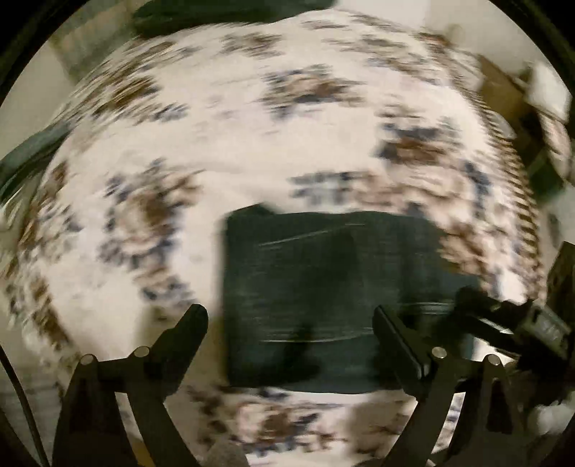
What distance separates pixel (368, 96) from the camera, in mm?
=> Close to 342 millimeters.
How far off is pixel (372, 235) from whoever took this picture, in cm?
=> Approximately 24.7 centimeters.
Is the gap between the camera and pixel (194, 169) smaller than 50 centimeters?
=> Yes.
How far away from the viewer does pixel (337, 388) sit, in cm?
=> The depth is 20.3 centimeters.
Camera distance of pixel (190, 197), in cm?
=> 26.7 centimeters from the camera.
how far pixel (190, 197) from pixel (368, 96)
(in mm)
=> Close to 371 millimeters.
